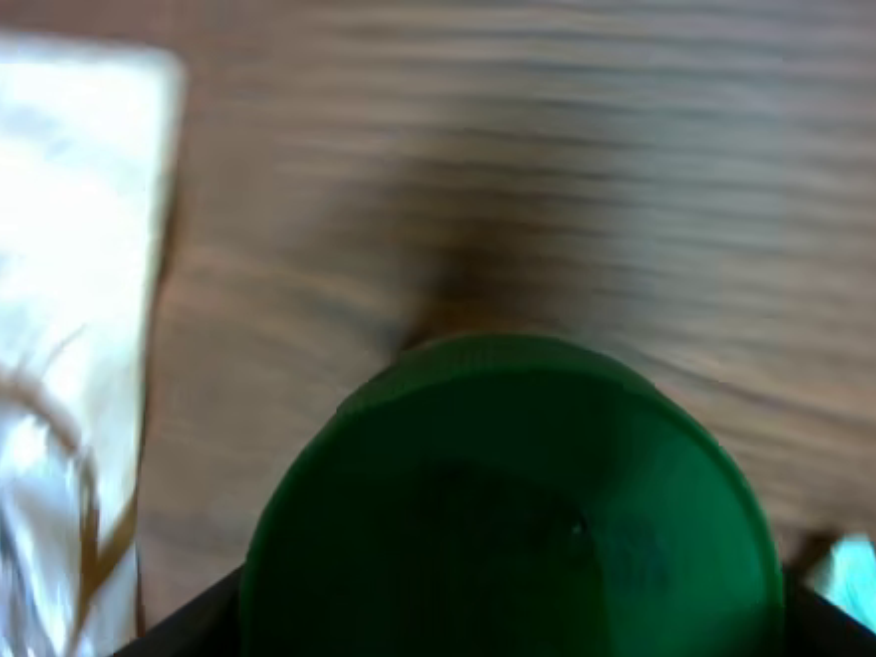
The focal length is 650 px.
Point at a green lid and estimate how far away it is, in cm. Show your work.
Location: (512, 564)
Opposite edges: (259, 525), (765, 525)
Apparent size = 765 - 259 = 506 px
Real size ≈ 5.5 cm
Depth = focal length * real size / apparent size = 650 * 5.5 / 506 = 7.1 cm
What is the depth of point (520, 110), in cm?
14.7
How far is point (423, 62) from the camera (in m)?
0.146
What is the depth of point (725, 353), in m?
0.155
